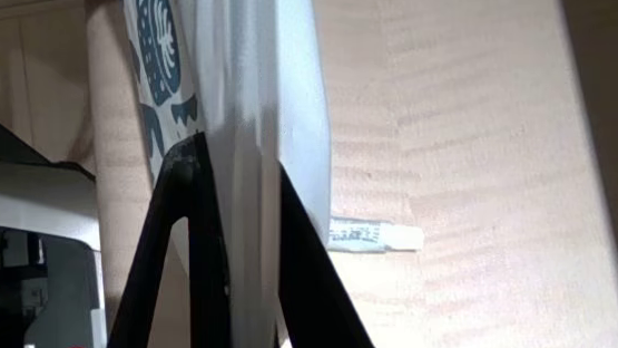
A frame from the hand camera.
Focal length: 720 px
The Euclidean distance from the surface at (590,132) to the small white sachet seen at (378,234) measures 4 inches.
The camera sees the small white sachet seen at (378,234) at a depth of 12 inches.
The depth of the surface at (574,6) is 13 inches.
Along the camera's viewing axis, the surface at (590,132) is 13 inches out.
